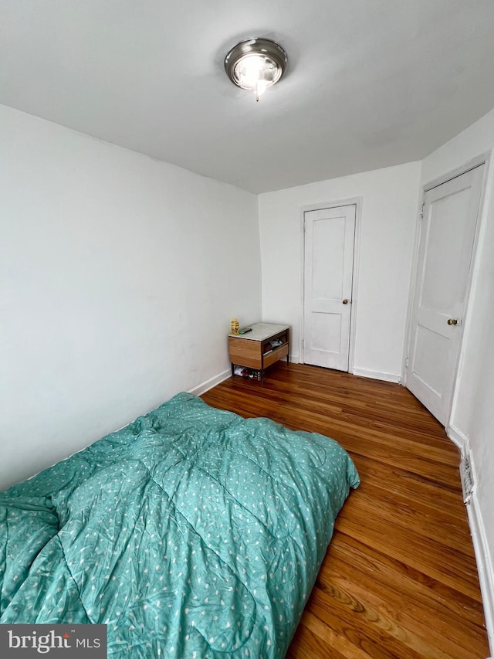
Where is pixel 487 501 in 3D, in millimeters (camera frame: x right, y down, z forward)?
(1204, 862, 1307)

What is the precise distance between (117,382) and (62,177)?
154 cm

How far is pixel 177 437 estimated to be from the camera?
5.80 ft

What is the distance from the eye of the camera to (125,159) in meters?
2.09

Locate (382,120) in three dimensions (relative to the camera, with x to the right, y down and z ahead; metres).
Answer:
(0.93, -1.43, 1.79)

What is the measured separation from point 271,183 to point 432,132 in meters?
1.64

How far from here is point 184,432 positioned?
189 centimetres

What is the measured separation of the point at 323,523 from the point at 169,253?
237cm

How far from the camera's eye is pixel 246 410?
2.62m

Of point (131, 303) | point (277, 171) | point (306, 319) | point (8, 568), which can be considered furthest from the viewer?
point (306, 319)

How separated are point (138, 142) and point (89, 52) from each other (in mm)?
880

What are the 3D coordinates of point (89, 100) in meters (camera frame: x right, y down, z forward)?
(-0.89, -1.30, 1.49)

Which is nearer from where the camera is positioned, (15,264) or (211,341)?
(15,264)

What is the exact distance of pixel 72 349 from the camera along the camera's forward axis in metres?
1.90

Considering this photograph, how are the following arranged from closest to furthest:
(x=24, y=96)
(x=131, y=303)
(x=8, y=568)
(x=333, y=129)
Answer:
(x=8, y=568) → (x=24, y=96) → (x=333, y=129) → (x=131, y=303)

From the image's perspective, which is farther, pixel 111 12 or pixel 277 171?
pixel 277 171

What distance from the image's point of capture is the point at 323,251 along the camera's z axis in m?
3.30

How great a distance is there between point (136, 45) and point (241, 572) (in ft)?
7.34

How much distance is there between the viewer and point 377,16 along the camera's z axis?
1.03 metres

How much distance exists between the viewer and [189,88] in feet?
4.63

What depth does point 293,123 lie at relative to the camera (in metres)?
1.79

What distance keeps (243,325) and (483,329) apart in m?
2.47

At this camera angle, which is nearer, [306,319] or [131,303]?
[131,303]
